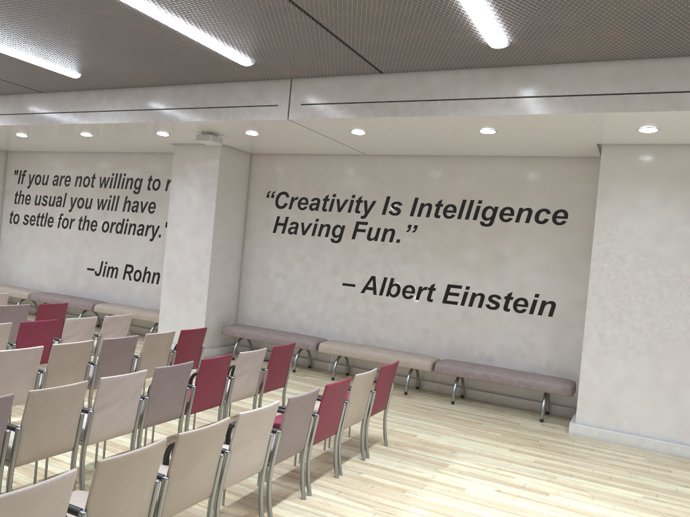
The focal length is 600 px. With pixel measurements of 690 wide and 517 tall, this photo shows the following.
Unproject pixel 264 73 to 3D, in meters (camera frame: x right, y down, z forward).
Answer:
(-0.97, -2.24, 7.23)

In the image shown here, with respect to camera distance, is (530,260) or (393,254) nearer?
(530,260)

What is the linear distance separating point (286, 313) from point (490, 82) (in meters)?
5.34

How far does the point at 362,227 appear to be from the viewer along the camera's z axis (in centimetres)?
949

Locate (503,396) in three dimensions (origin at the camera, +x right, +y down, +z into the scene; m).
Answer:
(2.22, 1.92, 8.37)

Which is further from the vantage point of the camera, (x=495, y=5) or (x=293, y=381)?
(x=293, y=381)

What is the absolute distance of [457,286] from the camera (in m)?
8.78

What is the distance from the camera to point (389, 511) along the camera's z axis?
14.9ft

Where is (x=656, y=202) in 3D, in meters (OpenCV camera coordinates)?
(3.59, -0.66, 6.89)

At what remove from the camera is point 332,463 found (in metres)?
5.47

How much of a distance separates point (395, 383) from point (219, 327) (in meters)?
3.15

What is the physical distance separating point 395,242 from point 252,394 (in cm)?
394

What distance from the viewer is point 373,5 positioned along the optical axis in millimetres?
4962

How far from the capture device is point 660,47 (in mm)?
5293

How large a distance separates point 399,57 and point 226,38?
5.85 ft

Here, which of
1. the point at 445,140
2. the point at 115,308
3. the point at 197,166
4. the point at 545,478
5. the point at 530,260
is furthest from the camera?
the point at 115,308

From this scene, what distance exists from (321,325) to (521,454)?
14.0 ft

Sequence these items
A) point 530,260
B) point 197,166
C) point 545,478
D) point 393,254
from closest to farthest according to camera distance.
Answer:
point 545,478 < point 530,260 < point 393,254 < point 197,166

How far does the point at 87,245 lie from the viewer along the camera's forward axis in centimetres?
1225

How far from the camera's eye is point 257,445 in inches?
155

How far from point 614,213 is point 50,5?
21.0 feet

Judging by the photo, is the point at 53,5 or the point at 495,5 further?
the point at 53,5

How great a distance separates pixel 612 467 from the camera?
20.0 feet
